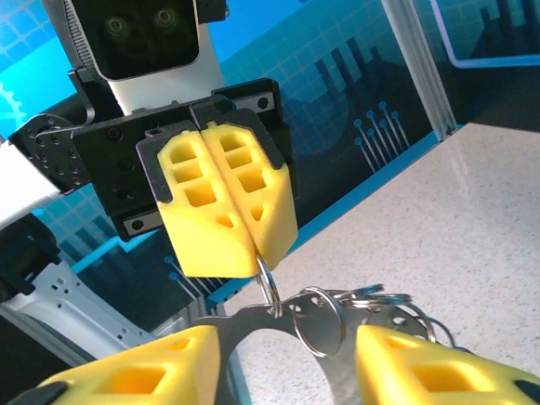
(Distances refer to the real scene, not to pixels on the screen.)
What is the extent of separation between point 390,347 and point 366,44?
0.843m

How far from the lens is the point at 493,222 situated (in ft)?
1.860

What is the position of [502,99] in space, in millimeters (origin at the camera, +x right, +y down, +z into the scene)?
(463, -205, 708)

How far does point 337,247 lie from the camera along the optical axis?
2.421 feet

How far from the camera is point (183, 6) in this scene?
0.459 ft

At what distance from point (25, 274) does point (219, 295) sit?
0.487 meters

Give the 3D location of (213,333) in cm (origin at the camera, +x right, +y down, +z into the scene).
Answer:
(-1.3, 3.1, 8.6)

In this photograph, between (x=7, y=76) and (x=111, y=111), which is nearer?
(x=111, y=111)

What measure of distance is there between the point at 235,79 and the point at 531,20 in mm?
523

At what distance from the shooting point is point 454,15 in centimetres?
69.1

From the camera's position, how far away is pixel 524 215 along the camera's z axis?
0.543m

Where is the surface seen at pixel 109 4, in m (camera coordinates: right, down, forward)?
(-0.056, -0.070, 0.129)

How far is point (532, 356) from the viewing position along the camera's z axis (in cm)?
39.0

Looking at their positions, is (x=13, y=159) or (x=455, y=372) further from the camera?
(x=13, y=159)

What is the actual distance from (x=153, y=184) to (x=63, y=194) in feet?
0.673

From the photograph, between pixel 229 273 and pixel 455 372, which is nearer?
pixel 455 372

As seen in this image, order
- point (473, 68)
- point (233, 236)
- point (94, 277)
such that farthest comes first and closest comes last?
point (94, 277), point (473, 68), point (233, 236)

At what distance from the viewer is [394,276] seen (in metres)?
0.593

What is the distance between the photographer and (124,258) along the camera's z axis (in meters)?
0.798

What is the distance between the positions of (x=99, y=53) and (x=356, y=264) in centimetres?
59.8

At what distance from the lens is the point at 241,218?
4.95 inches

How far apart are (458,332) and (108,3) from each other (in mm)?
505

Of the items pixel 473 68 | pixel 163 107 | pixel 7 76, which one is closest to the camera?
pixel 163 107
